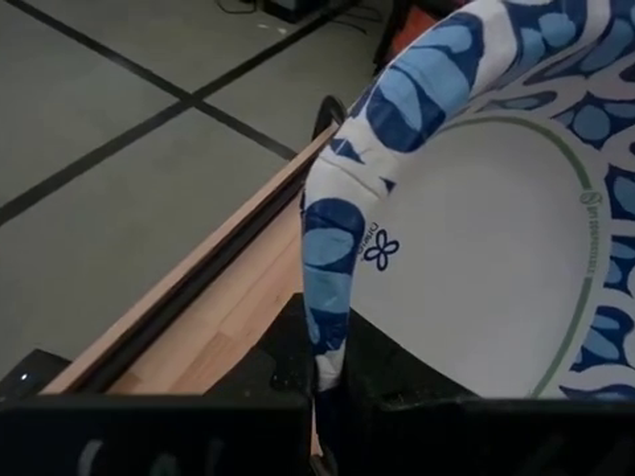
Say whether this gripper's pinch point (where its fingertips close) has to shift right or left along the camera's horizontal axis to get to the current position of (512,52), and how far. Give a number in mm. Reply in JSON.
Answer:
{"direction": "right", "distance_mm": 40}

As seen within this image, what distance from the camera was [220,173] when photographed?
1768 millimetres

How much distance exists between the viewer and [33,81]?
75.06 inches

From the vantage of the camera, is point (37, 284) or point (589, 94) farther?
point (37, 284)

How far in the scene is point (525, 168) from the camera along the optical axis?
15.5 cm

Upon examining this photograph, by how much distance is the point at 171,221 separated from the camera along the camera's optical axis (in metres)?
1.558

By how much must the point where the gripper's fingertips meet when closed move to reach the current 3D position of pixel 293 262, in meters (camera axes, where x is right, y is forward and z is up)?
(-0.028, 0.360, -0.007)

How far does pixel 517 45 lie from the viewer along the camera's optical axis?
9.3cm

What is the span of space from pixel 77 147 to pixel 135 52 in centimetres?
81.6

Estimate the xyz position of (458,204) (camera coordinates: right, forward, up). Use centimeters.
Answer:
(4.8, 15.1, 1.1)

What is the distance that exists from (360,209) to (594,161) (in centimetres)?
11.6

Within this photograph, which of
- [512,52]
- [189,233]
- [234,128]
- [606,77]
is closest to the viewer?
[512,52]

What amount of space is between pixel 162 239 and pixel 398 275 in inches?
58.07

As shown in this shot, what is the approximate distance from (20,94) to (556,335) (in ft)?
7.580

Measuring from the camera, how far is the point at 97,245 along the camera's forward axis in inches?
56.19

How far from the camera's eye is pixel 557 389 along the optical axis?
0.572 ft

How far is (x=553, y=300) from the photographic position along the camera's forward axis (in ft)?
0.573

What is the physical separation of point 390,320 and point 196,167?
1736 millimetres

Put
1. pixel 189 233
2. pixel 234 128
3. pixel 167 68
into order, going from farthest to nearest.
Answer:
pixel 167 68, pixel 234 128, pixel 189 233

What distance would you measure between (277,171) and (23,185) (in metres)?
0.995

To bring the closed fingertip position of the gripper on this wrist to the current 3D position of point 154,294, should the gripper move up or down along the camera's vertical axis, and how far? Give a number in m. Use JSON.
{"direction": "down", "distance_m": 0.034}

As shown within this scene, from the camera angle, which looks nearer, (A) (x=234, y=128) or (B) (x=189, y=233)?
(B) (x=189, y=233)

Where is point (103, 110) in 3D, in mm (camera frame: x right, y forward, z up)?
(-979, 1879, 585)

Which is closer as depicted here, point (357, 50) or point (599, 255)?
point (599, 255)

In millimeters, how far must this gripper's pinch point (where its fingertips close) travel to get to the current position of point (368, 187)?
43

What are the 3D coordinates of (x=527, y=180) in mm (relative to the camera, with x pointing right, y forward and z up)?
(73, 157, 20)

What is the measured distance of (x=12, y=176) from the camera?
1.532 meters
